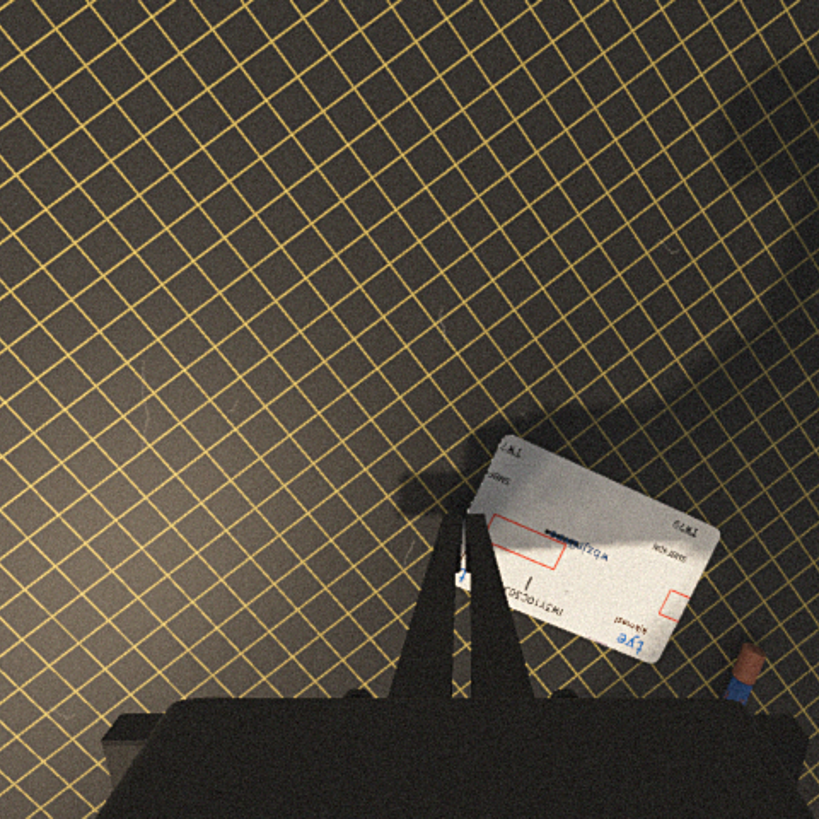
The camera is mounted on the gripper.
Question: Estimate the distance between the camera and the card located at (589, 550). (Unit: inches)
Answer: 6.8

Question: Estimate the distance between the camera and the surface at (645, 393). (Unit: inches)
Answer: 6.6

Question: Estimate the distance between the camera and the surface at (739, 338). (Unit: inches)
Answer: 6.7

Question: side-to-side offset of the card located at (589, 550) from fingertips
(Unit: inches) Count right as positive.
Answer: 1.7

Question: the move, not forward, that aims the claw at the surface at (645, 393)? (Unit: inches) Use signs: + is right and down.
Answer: (2.4, -1.6)

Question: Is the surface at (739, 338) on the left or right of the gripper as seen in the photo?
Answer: right

